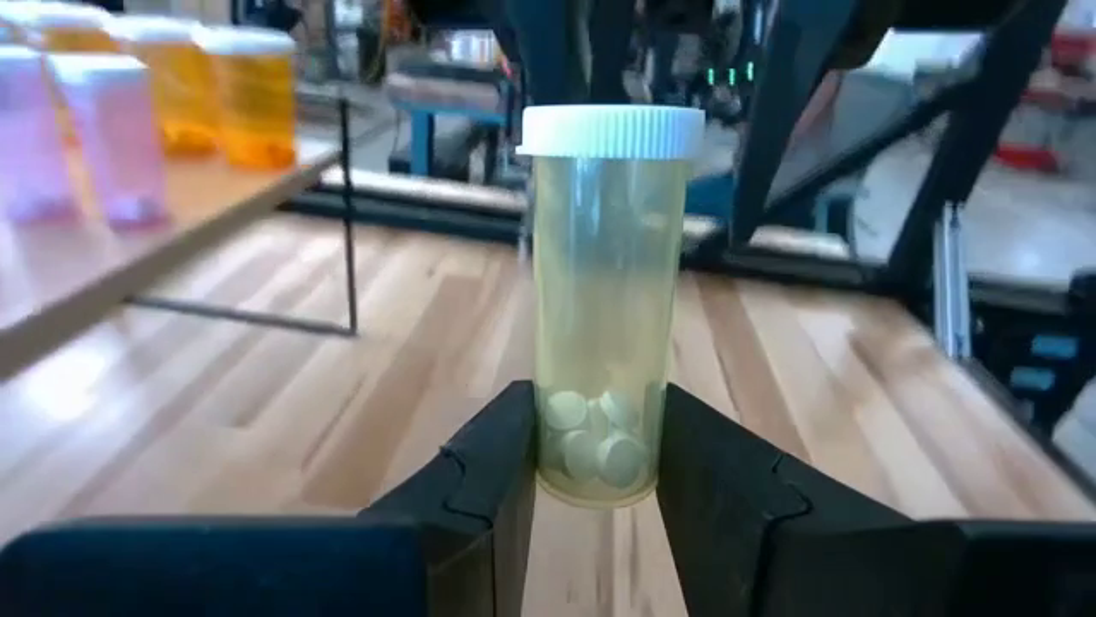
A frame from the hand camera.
Operator: What's the length of the vector from the cap at pixel (579, 131) to the yellow bottle at pixel (249, 52) (meters)? Round it. Number only.
Robot: 0.27
Operator: Tell me how long the cap at pixel (579, 131) is, end to end. Answer in meters. Round it. Number only.
Robot: 0.03
Operator: Need the farther of the cap at pixel (579, 131) and the yellow bottle at pixel (249, 52) from the camera.
Robot: yellow bottle
